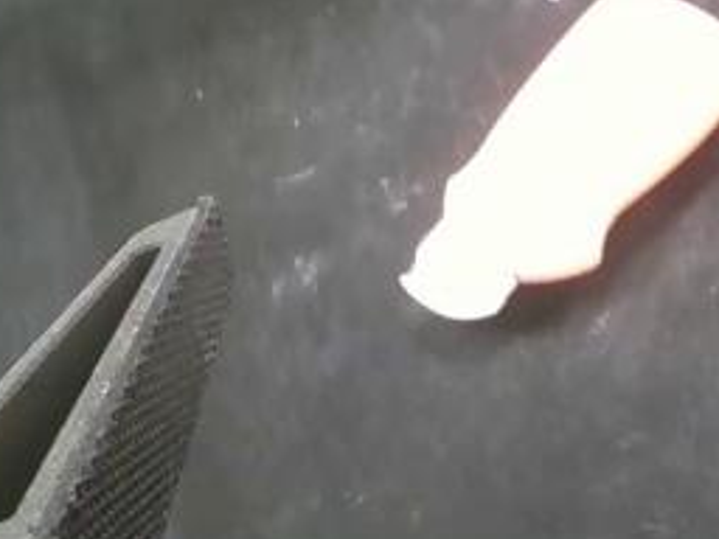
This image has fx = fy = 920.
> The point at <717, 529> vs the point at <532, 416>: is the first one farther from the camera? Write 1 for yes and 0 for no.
0
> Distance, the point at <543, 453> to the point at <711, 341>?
About 5 cm.
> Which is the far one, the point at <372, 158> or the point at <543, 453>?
The point at <372, 158>.
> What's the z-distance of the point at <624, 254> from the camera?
About 26 cm.
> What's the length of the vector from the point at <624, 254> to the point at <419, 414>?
About 8 cm.
